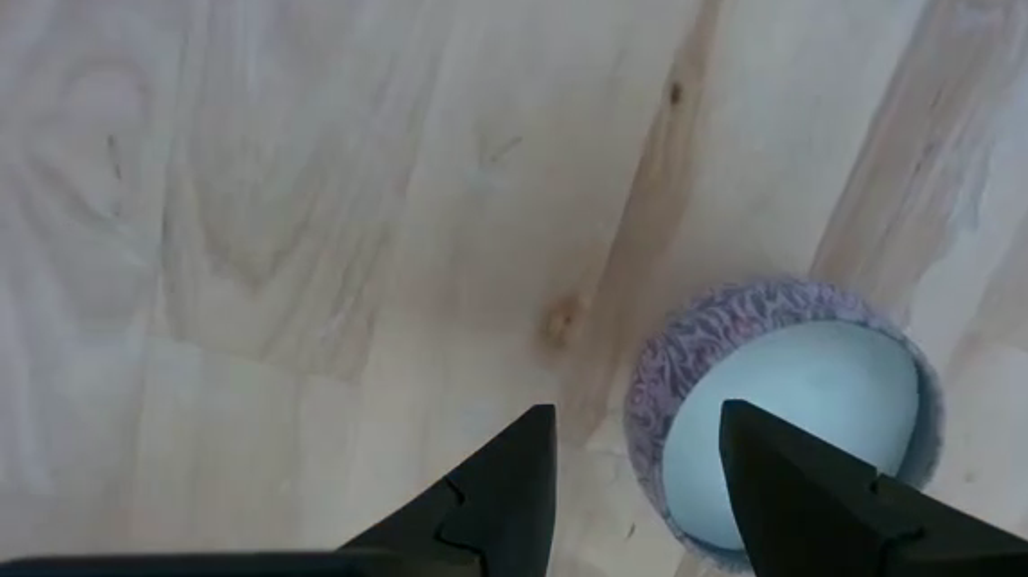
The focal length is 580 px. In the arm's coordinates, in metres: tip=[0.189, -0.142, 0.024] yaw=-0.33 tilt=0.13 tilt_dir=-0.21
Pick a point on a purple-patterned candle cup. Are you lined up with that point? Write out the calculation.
Purple-patterned candle cup: at (744, 311)
Going straight down, the gripper lands at: (600, 348)
Error right in the picture ≈ 0.027 m
Error up in the picture ≈ 0.016 m
Picture right, in the arm's axes = (cos(yaw), sin(yaw)) = (cos(-0.33), sin(-0.33)) = (0.946, -0.324)
Picture up, in the arm's axes = (-sin(yaw), cos(yaw)) = (0.324, 0.946)
Move = error right * picture right + error up * picture up = 0.027 * (0.946, -0.324) + 0.016 * (0.324, 0.946) = (0.031, 0.006) m
New position = tip + move = (0.189, -0.142) + (0.031, 0.006) = (0.220, -0.136) m
Length of the move = sqrt(0.031^2 + 0.006^2) = 0.032 m
Lined up (within 0.02 m)? 0.032 >= 0.02, so no
